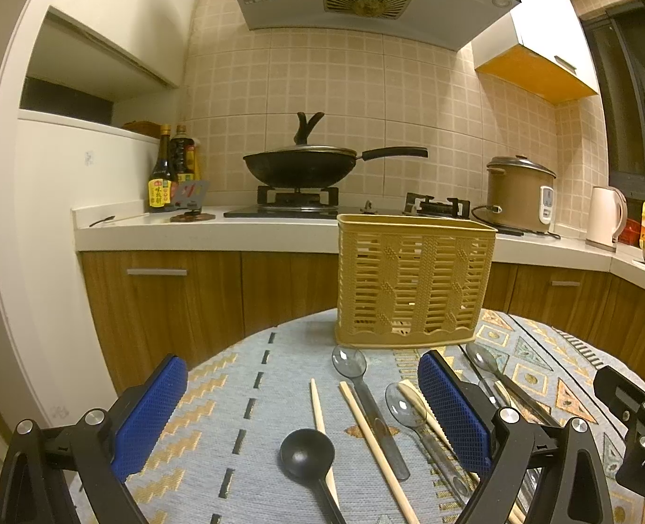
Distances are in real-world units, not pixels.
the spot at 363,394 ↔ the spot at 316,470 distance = 10 cm
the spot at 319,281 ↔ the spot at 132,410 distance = 46 cm
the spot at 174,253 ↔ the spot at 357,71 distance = 95 cm
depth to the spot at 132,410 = 6 cm
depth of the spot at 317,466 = 15 cm
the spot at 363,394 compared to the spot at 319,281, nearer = the spot at 363,394
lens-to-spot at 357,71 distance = 94 cm
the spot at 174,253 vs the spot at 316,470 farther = the spot at 174,253
